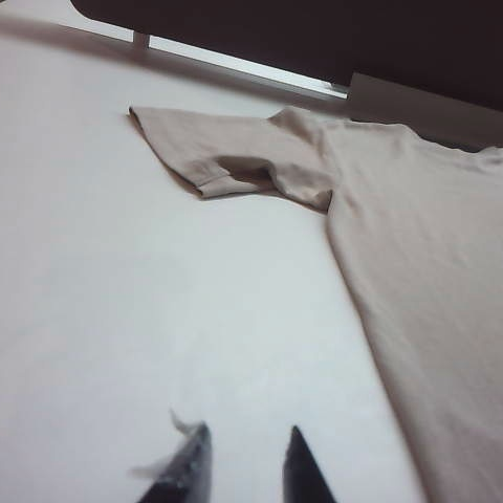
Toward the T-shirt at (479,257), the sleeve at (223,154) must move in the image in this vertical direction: down.
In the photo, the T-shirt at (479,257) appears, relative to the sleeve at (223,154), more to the right.
